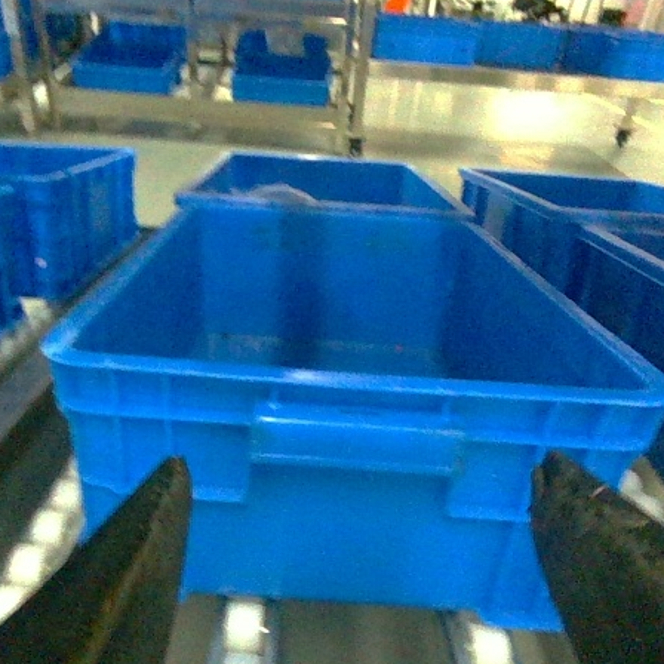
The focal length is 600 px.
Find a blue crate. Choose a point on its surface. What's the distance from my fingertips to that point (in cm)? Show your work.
Where the fingertips would meet: pixel (339, 500), depth: about 10.1 cm
Blue crate: pixel (251, 322), depth: about 71.5 cm
Ahead = object depth - fingertip depth = 71.5 - 10.1 = 61.4 cm
Right of the fingertips: about -5.1 cm
Down from the fingertips: about -7.6 cm
Straight-line distance = sqrt(ahead^2 + right^2 + down^2) = sqrt(61.4^2 + (-5.1)^2 + (-7.6)^2) = 62.1 cm
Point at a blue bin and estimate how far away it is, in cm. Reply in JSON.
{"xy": [340, 183], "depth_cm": 104.3}
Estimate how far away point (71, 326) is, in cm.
31.8
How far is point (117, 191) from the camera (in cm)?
98.1
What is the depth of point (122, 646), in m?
0.066
